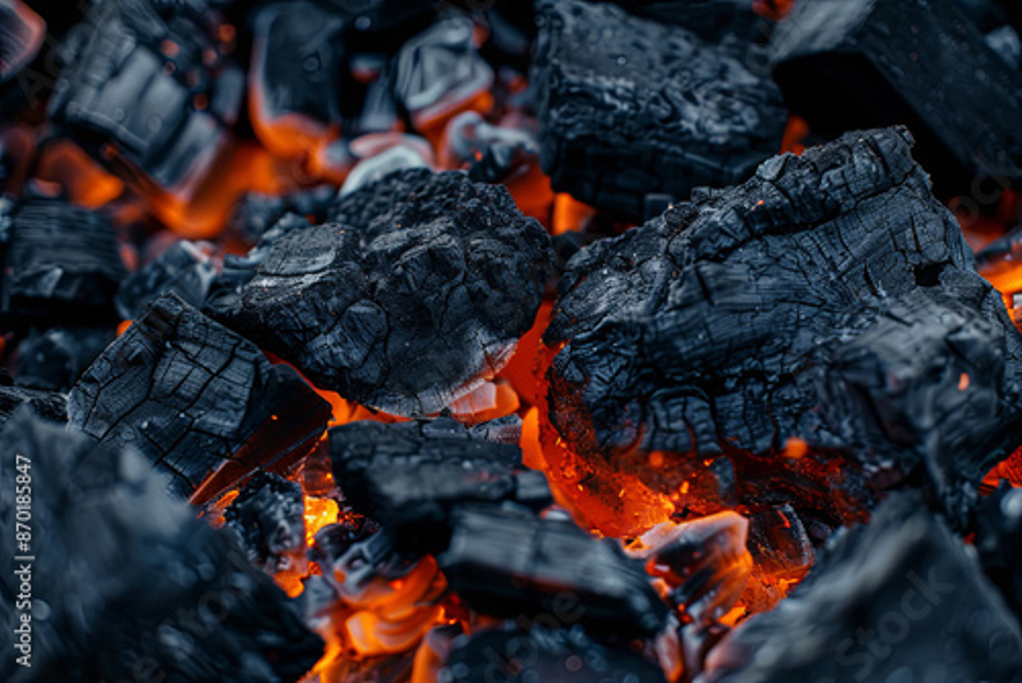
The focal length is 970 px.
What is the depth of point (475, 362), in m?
0.19
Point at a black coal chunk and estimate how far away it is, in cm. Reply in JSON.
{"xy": [399, 293], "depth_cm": 18.9}
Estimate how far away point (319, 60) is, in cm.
25.3
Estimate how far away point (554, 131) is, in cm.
22.3
